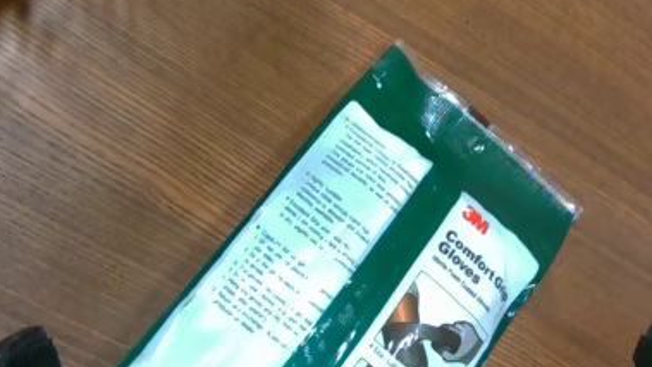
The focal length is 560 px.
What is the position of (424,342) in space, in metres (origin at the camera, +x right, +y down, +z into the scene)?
(0.045, 0.071, 0.253)

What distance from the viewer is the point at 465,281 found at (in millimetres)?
265

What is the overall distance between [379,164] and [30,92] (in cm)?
15.9

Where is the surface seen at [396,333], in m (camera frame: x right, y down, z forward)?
(0.032, 0.066, 0.250)

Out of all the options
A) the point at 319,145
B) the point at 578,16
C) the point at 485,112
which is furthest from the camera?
the point at 578,16

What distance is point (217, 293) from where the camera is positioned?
24.0cm

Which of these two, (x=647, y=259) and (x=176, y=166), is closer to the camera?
(x=176, y=166)

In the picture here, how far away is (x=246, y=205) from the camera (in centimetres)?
26.2

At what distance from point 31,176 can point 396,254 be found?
0.530 feet

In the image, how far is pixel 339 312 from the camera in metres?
0.247

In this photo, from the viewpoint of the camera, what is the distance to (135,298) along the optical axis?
0.798 ft

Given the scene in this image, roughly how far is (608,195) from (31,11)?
315mm

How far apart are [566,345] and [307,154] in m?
0.173

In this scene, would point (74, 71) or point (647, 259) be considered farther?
point (647, 259)

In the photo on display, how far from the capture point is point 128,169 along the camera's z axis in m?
0.251

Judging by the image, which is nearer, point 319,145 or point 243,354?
point 243,354

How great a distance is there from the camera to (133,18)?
0.861 feet

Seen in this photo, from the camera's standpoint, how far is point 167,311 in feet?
0.784

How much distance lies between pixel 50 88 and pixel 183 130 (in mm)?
59

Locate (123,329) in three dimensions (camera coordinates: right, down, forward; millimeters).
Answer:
(-85, 61, 240)

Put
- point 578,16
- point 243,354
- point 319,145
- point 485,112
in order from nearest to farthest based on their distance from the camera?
1. point 243,354
2. point 319,145
3. point 485,112
4. point 578,16

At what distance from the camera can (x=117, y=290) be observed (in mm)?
242

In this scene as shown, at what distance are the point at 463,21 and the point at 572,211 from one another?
0.404 feet
